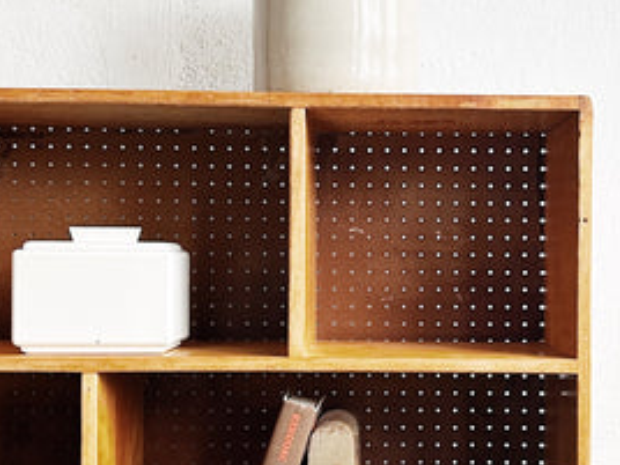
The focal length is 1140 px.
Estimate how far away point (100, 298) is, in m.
1.77
